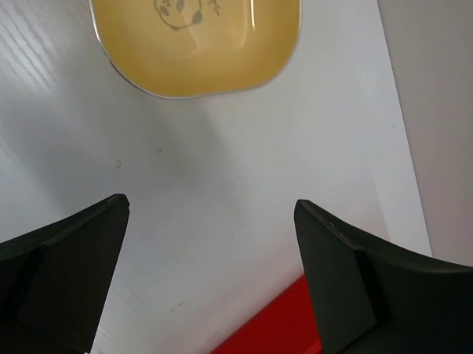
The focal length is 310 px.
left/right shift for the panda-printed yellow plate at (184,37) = left: 0.9in
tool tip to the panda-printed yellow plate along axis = 5.2in
